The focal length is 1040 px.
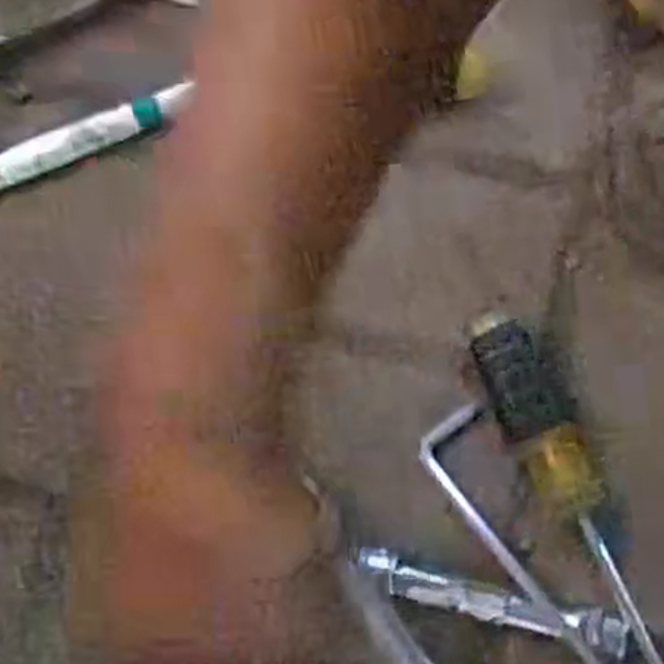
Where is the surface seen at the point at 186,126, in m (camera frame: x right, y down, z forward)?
(-0.077, -0.109, 0.572)

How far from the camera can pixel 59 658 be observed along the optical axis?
507 millimetres

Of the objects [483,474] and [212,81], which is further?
[212,81]

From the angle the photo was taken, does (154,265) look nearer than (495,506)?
No

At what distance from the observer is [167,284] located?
0.56 metres

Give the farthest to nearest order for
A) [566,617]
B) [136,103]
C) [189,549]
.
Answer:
[136,103] > [189,549] > [566,617]

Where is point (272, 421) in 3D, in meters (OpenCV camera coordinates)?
(-0.029, 0.045, 0.524)

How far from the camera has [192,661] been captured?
50.2 centimetres

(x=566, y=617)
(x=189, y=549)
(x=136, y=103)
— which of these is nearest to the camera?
(x=566, y=617)

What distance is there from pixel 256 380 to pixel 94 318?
92 mm

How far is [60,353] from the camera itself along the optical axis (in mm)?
545

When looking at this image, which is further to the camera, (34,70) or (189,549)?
(34,70)

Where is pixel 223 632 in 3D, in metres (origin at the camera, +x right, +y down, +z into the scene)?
(-0.053, 0.146, 0.505)

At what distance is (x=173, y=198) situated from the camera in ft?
1.86

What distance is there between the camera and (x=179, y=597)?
20.20 inches

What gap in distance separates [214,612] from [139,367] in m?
0.13

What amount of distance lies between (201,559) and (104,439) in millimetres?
78

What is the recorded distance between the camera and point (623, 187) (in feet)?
1.57

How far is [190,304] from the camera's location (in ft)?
1.80

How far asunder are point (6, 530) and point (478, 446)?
0.778 ft

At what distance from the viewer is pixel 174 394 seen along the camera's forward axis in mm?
531

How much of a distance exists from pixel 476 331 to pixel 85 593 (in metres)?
0.23

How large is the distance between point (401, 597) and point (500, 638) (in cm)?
5.0
